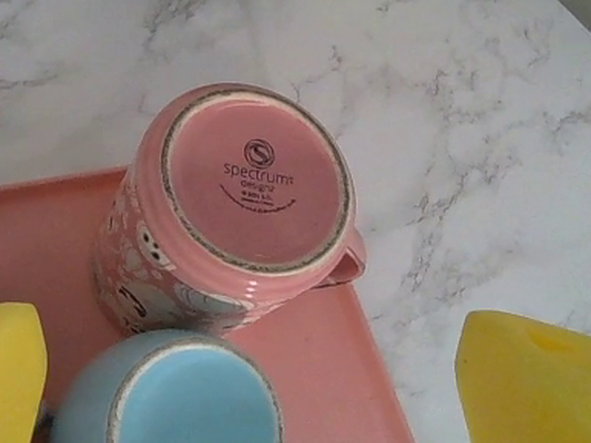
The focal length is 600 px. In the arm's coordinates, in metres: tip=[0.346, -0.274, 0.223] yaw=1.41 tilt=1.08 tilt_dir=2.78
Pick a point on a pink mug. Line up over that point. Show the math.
Pink mug: pixel (229, 219)
Spot straight below the gripper: (128, 411)
Offset right in the picture ≈ 0.025 m
Offset up in the picture ≈ 0.062 m
Picture right, in the arm's axes = (cos(yaw), sin(yaw)) = (cos(1.41), sin(1.41)) = (0.160, 0.987)
Picture up, in the arm's axes = (-sin(yaw), cos(yaw)) = (-0.987, 0.160)
Move = offset right * picture right + offset up * picture up = 0.025 * (0.160, 0.987) + 0.062 * (-0.987, 0.160) = (-0.057, 0.035) m
Goal = tip + move = (0.346, -0.274) + (-0.057, 0.035) = (0.289, -0.239) m
Distance to move = sqrt((-0.057)^2 + 0.035^2) = 0.067 m
Already lined up (within 0.02 m)? 0.067 >= 0.02, so no
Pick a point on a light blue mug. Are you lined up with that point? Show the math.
Light blue mug: pixel (168, 426)
Spot straight below the gripper: (128, 411)
Offset right in the picture ≈ 0.013 m
Offset up in the picture ≈ -0.003 m
Picture right, in the arm's axes = (cos(yaw), sin(yaw)) = (cos(1.41), sin(1.41)) = (0.160, 0.987)
Picture up, in the arm's axes = (-sin(yaw), cos(yaw)) = (-0.987, 0.160)
Move = offset right * picture right + offset up * picture up = 0.013 * (0.160, 0.987) + (-0.003) * (-0.987, 0.160) = (0.005, 0.012) m
Goal = tip + move = (0.346, -0.274) + (0.005, 0.012) = (0.351, -0.262) m
Distance to move = sqrt(0.005^2 + 0.012^2) = 0.013 m
Lined up (within 0.02 m)? 0.013 < 0.02, so yes
